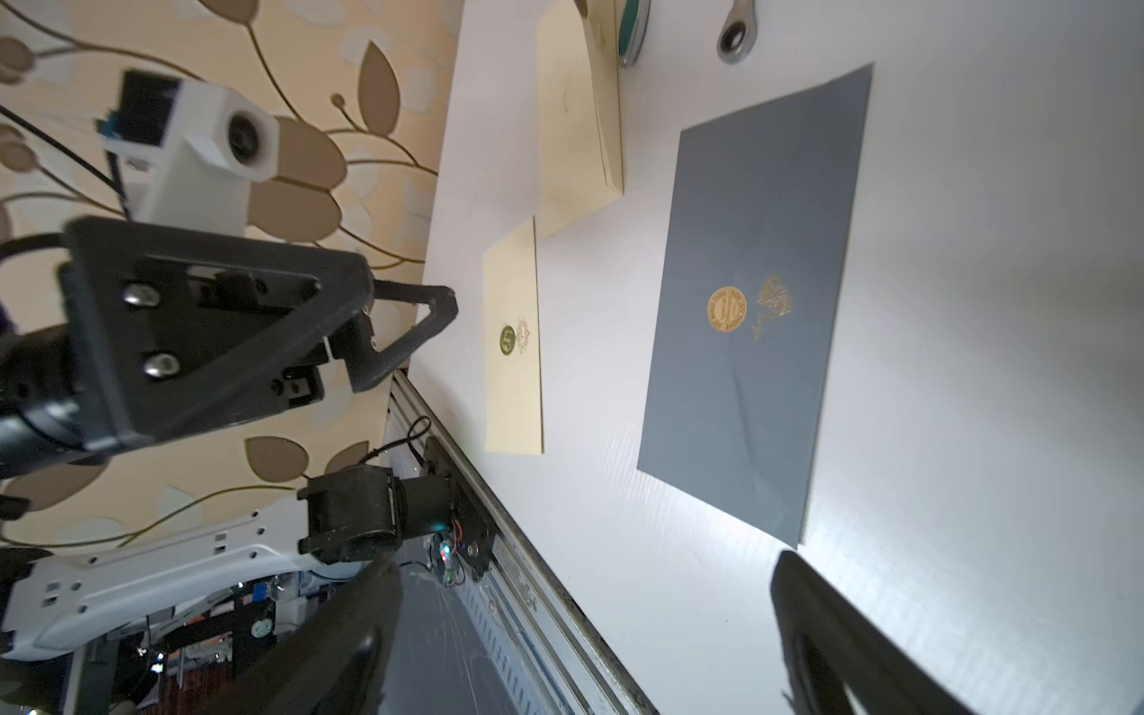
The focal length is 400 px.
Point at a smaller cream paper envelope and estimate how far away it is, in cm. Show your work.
Position in the image: (514, 433)
Opposite edges: (508, 236), (514, 453)
Size in the image = sqrt((514 - 508)**2 + (453 - 236)**2) = 217 px
Real size ~ 22.0 cm
Depth = focal length * real size / size in the image = 400 * 22.0 / 217 = 40.6 cm
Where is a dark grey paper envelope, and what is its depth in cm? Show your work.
Position in the image: (768, 165)
Opposite edges: (662, 280), (835, 306)
Size in the image = sqrt((835 - 662)**2 + (306 - 280)**2) = 175 px
Real size ~ 10.5 cm
Depth = focal length * real size / size in the image = 400 * 10.5 / 175 = 24.0 cm
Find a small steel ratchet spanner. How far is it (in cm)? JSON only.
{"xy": [736, 38], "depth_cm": 24.3}
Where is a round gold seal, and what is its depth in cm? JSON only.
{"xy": [729, 301], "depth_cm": 23.9}
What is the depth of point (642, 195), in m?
0.296
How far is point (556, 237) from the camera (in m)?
0.376
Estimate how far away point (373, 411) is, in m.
0.739
